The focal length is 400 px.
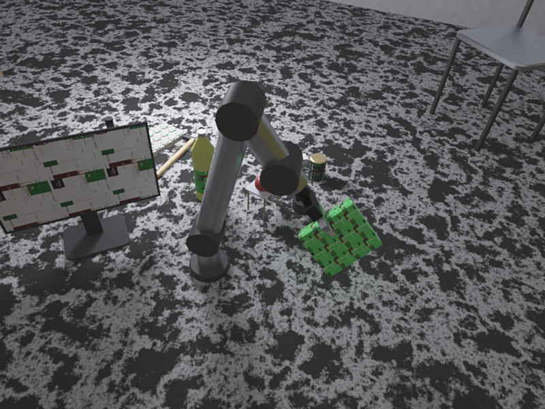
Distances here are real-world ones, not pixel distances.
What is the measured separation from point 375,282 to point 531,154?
1284 mm

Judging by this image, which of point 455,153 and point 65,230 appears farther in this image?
point 455,153

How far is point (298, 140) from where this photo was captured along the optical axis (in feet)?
6.639

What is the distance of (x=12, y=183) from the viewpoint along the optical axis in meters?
1.202

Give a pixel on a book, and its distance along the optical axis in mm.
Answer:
[164,137], 1937 mm

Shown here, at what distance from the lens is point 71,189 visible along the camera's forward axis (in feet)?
4.271

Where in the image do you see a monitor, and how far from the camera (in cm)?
(78,185), 130.3 cm

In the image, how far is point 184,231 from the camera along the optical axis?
1525mm

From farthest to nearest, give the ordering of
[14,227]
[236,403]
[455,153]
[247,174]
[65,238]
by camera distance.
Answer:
[455,153] → [247,174] → [65,238] → [14,227] → [236,403]

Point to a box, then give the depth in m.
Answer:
(345,240), 1.176 m

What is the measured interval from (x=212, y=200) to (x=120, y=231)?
0.553m

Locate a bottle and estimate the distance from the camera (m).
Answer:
(201, 161), 1.517 m

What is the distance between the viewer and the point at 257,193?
1.530m

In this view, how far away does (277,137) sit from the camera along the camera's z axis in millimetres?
1008

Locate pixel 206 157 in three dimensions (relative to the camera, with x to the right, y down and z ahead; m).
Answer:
(-0.252, -0.177, 1.508)

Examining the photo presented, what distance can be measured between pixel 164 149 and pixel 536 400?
5.541ft

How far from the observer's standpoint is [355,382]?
1.134 m

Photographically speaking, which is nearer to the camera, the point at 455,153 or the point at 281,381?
the point at 281,381

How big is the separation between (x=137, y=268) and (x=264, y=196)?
52.4 cm

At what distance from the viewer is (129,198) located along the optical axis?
56.10 inches

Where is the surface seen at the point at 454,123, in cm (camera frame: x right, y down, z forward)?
(102.2, -45.8, 223.9)
